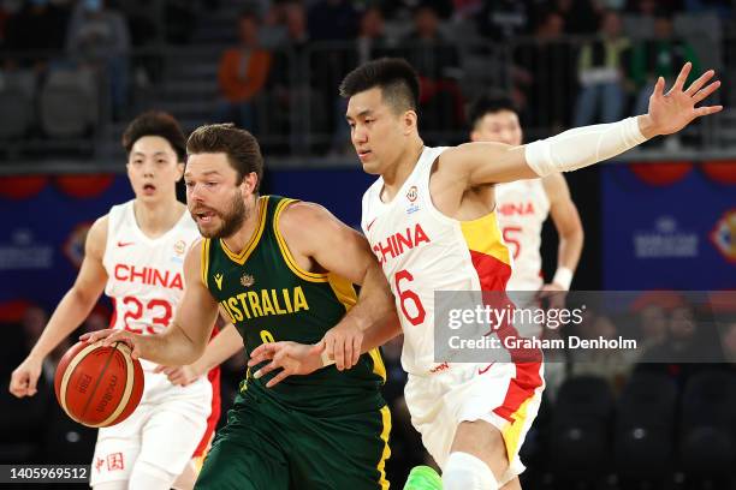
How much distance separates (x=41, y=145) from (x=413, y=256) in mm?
8096

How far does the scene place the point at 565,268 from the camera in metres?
8.37

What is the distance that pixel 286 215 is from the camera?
582 cm

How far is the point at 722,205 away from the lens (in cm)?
1162

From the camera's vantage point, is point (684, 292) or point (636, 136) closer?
point (636, 136)

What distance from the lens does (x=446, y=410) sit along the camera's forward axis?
5.81 meters

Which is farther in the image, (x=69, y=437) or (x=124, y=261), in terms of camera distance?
(x=69, y=437)

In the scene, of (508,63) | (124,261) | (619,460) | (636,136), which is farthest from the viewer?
(508,63)

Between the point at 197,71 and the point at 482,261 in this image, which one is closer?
the point at 482,261

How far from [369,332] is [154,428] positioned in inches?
69.3

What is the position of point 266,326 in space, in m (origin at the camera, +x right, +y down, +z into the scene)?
(-0.45, 0.36, 5.83)

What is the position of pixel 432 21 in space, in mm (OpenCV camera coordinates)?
(628, -2189, 12828)

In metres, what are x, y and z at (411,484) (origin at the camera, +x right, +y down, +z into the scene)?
(0.21, 1.12, 6.14)

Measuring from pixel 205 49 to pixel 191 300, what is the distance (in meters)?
7.55

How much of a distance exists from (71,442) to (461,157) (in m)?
5.71

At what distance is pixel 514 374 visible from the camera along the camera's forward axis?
575 centimetres

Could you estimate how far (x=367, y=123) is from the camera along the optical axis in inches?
234

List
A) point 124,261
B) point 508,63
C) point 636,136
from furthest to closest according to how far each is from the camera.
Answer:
point 508,63, point 124,261, point 636,136

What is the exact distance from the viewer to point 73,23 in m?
14.4

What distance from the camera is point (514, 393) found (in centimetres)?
567

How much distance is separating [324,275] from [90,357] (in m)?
1.12

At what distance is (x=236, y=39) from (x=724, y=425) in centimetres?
787

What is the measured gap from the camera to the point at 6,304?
12.6 metres
